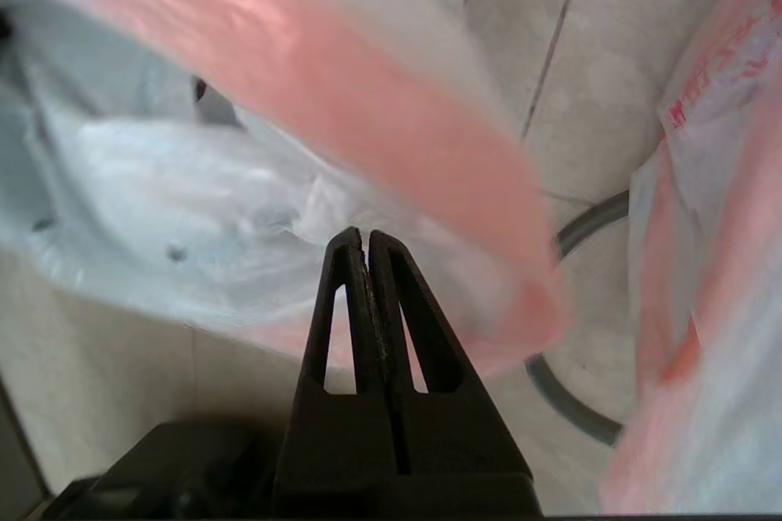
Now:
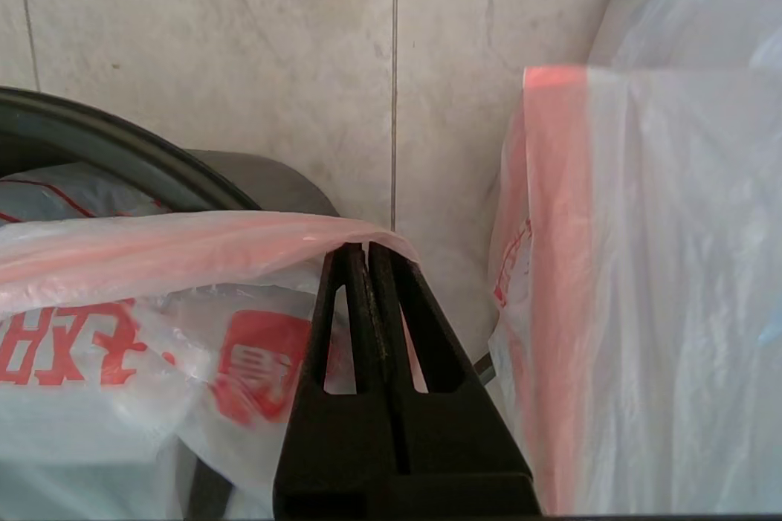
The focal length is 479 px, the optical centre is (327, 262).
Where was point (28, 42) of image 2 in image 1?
out of view
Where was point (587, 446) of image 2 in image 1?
[776, 257]
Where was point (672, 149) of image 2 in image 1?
out of view
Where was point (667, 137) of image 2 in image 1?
out of view
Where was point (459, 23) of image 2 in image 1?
out of view
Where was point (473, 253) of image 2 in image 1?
[652, 71]
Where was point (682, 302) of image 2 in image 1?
out of view
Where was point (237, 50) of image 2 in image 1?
out of view
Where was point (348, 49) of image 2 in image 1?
out of view
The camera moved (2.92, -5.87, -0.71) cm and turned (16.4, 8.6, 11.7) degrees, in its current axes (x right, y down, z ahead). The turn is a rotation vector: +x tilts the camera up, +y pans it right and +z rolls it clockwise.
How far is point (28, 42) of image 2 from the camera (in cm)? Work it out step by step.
Match in image 1: out of view, so can't triangulate
Estimated depth ≈ 38.7 cm
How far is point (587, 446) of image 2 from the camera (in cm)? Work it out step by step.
Match in image 1: (776, 257)
Lens distortion: too large to triangulate
Estimated depth ≈ 20.3 cm
